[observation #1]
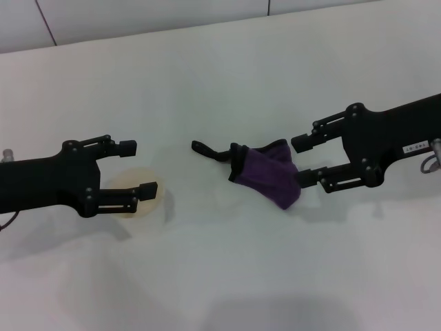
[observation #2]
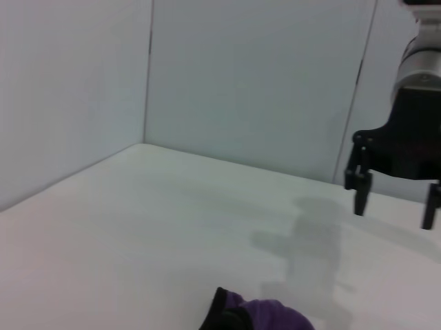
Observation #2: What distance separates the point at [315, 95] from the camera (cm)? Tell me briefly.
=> Roughly 76.4 centimetres from the viewpoint.
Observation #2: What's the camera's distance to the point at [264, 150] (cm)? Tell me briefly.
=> About 82.1 centimetres from the camera.
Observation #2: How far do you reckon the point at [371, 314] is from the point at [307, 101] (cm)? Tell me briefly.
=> Straight line: 43.0 centimetres.
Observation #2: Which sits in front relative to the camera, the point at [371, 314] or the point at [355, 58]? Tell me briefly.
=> Closer: the point at [371, 314]
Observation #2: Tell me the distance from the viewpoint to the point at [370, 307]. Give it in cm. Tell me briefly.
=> 45.0 centimetres or so.
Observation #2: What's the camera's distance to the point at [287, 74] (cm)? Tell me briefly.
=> Somewhere near 76.4 centimetres.
